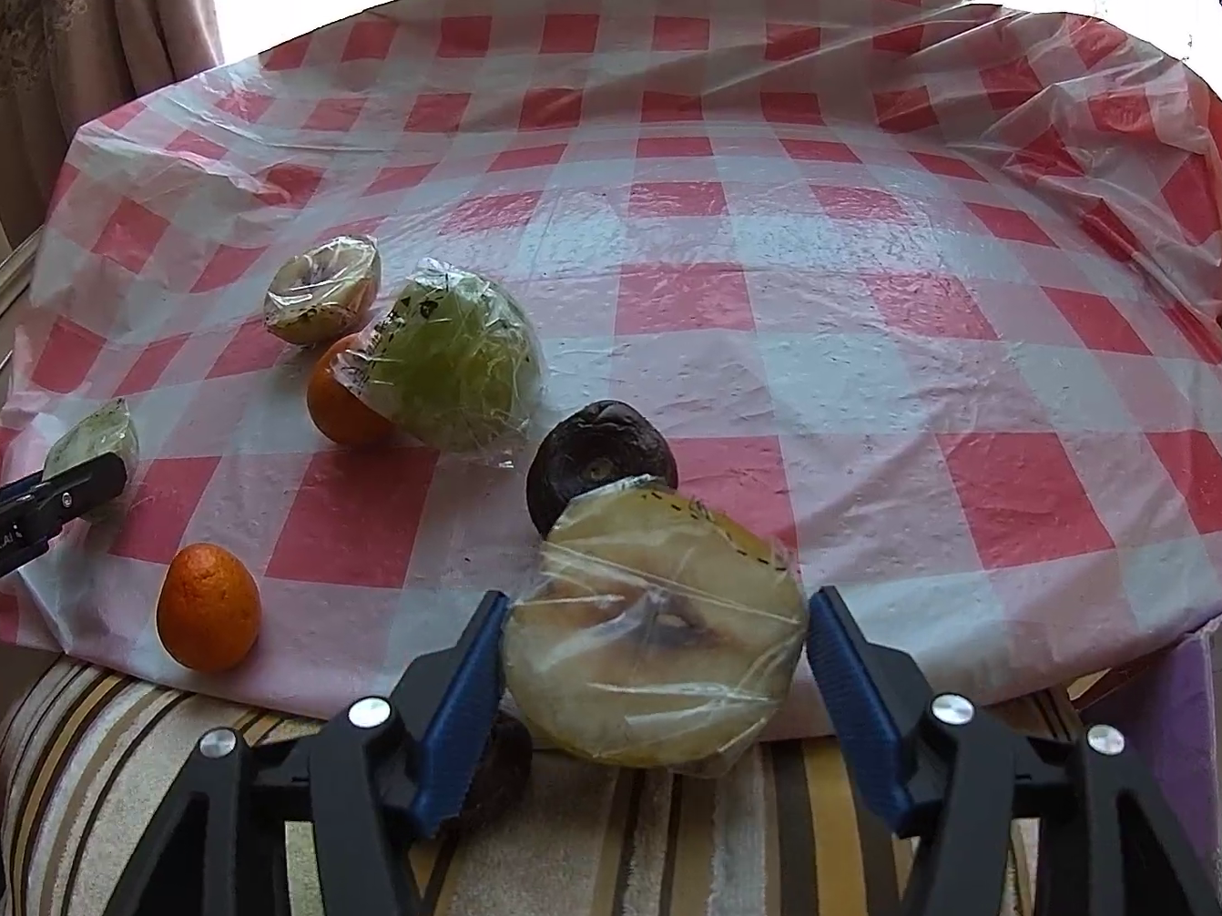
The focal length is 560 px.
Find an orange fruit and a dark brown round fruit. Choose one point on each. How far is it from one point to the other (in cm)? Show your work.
Orange fruit: pixel (334, 408), depth ≈ 16.5 cm
Dark brown round fruit: pixel (607, 441), depth ≈ 14.9 cm
Offset across the image ≈ 9.6 cm
Depth offset = 16.5 - 14.9 = 1.6 cm
Total distance = √(offset across the image² + depth offset²) = √(9.6² + 1.6²) = 9.7 cm
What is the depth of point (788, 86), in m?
0.445
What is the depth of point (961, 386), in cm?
19.6
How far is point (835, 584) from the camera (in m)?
0.146
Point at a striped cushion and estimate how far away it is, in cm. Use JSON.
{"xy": [653, 909], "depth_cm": 8.3}
